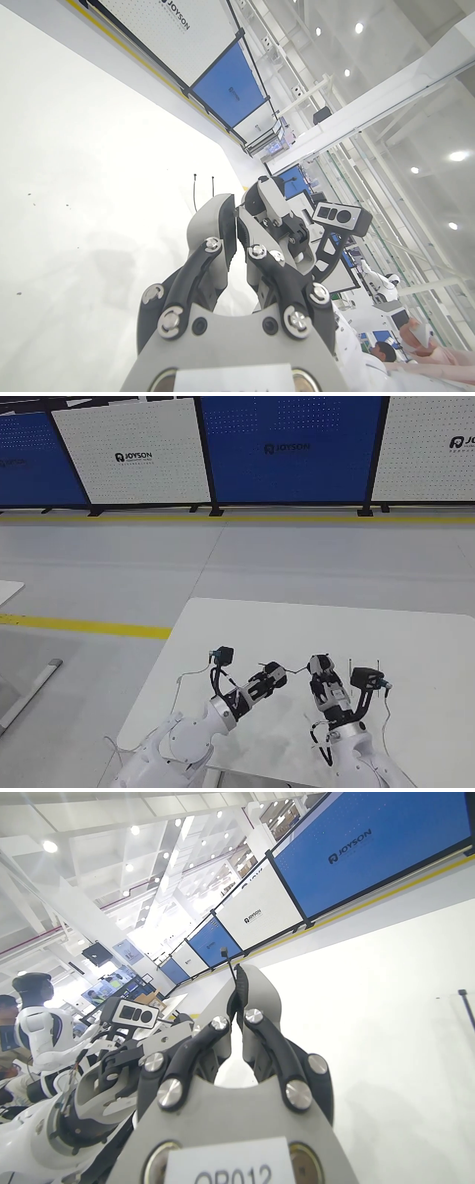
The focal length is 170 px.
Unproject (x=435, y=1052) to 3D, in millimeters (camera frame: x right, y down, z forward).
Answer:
(193, 79, 170)

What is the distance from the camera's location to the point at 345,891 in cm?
196.9

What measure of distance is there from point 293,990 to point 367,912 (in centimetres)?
186.3

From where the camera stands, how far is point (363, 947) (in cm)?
36.5

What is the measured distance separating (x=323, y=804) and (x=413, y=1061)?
7.461ft

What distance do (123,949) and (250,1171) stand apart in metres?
4.352

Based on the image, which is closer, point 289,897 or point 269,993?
point 269,993

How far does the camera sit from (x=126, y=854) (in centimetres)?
348.2

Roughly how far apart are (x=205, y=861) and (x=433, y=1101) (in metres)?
6.444

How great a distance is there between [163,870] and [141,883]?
29.22 inches

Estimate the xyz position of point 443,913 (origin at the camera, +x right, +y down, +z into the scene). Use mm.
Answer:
(352, -113, 296)

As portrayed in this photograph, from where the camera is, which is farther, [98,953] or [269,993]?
[98,953]

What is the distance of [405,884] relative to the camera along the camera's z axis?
5.456 ft

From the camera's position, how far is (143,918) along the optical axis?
16.705ft

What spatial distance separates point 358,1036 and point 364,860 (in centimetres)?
221.0

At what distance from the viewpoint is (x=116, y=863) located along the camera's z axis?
3.431 meters

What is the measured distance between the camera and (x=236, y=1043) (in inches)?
15.44

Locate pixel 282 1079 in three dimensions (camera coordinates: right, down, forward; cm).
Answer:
(1.3, 3.9, 6.3)

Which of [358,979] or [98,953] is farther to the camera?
[98,953]

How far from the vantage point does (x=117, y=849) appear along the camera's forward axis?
3.314m

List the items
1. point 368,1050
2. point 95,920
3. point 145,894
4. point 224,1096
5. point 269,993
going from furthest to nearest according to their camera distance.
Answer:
point 145,894
point 95,920
point 368,1050
point 269,993
point 224,1096

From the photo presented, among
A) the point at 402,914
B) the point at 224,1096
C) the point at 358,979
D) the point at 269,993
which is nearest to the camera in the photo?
the point at 224,1096

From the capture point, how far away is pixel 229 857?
5.271m
